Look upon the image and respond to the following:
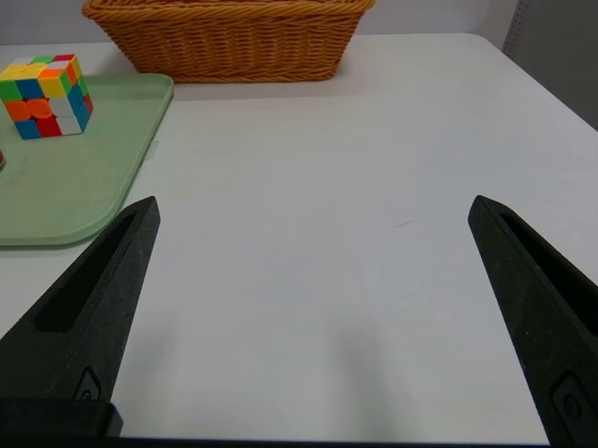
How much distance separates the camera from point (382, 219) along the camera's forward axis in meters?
0.277

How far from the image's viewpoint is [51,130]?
1.162ft

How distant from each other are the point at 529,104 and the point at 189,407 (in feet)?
1.355

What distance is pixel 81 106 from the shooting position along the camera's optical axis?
366mm

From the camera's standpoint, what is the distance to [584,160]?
1.093 ft

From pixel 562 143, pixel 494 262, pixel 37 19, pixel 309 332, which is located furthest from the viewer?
pixel 37 19

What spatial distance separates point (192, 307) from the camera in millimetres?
219

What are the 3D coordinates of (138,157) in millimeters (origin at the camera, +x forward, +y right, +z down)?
(322, -131, -54)

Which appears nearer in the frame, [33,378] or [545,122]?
[33,378]

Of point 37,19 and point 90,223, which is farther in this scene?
point 37,19

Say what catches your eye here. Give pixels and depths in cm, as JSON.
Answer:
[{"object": "puzzle cube", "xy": [43, 95], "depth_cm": 33.3}]

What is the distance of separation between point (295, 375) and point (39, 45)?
0.620 metres

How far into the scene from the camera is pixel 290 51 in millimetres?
424

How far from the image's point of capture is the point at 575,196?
0.296 m

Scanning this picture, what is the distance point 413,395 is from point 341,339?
0.042 metres

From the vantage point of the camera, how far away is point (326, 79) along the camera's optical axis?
0.456 m

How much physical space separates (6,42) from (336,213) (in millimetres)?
594

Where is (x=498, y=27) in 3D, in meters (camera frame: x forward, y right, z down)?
(0.594, 0.285, -0.283)
